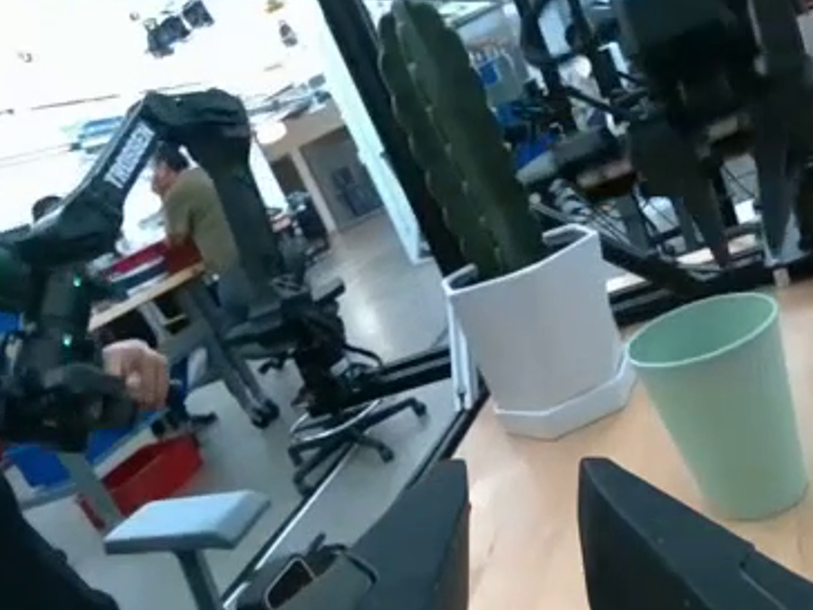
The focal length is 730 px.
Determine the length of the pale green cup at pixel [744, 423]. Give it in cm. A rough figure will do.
12
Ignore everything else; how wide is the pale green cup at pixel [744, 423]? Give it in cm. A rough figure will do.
6
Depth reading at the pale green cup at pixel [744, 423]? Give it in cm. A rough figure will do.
36
